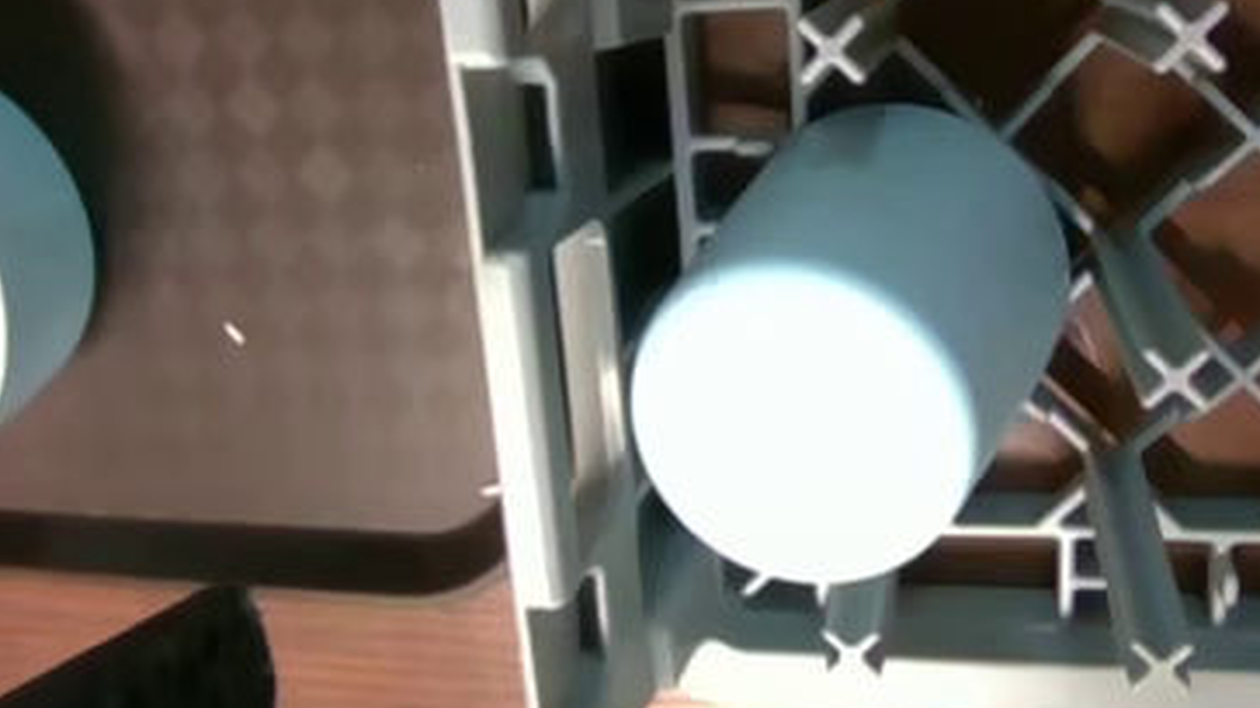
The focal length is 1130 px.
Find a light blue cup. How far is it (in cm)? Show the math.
Position in the image: (855, 341)
Opposite edges: (712, 237), (997, 448)
Apparent size = √((997 − 712)² + (448 − 237)²) = 355 px
Physical size ≈ 5.6 cm
Distance = focal length × physical size / apparent size = 1130 × 5.6 / 355 = 17.8 cm
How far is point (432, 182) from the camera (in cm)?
28.5
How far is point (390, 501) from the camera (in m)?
0.31
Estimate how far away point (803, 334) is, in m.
0.17
